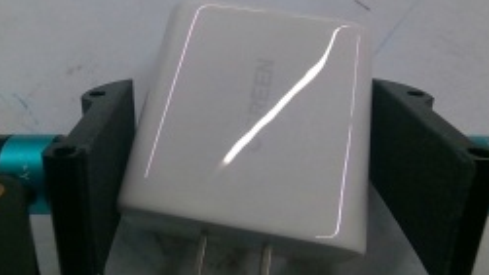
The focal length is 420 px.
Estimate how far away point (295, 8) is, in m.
0.127
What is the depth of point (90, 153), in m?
0.068
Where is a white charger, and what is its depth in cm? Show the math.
Position in the image: (246, 172)
Opposite edges: (132, 149), (367, 183)
Apparent span = √((367 - 132)² + (183 - 149)²) = 237 px
Actual span ≈ 4.4 cm
Depth = focal length · actual span / apparent span = 420 · 4.4 / 237 = 7.8 cm
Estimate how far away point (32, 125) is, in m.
0.112
